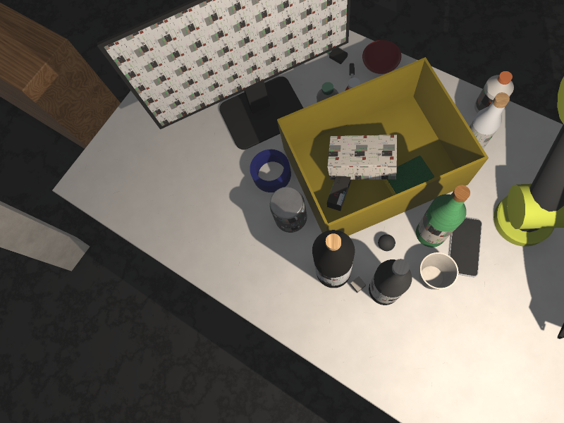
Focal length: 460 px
- Work out how far the box located at (363, 156) is from the monitor located at (226, 59). In metres, please. No need to be exact. Tell me briefly.
- 0.41 meters or so.
- Check whether the distance from the camera to the spot at (241, 404) is below 0.95 meters. Return a boolean.
- false
- Could you work out the distance between the spot at (450, 169) and the bottle located at (494, 88), in metres? No need to be exact. Tell me briefly.
- I'd say 0.23 meters.
- Say which is more distant from the camera: the spot at (450, 169) or the monitor located at (226, 59). Tell me briefly.
- The spot at (450, 169) lies farther out.
- What depth would a depth sensor at the camera report for the bottle located at (494, 88), in metres? No need to be exact. Tell me briefly.
- I'd estimate 1.15 meters.
- Quick check: how far is the spot at (402, 201) from the spot at (241, 404), in metres? No need to be exact. Tell me briefly.
- I'd say 1.28 meters.
